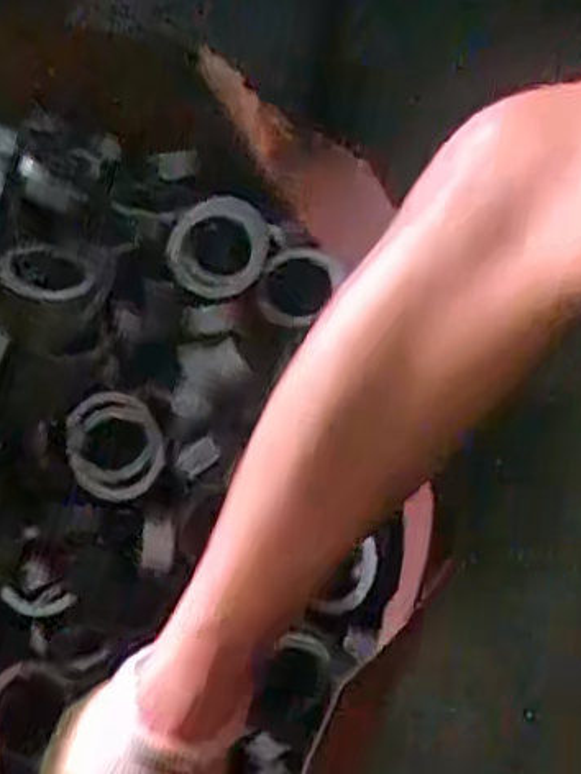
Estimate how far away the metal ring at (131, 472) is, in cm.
54.1
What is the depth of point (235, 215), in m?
0.537
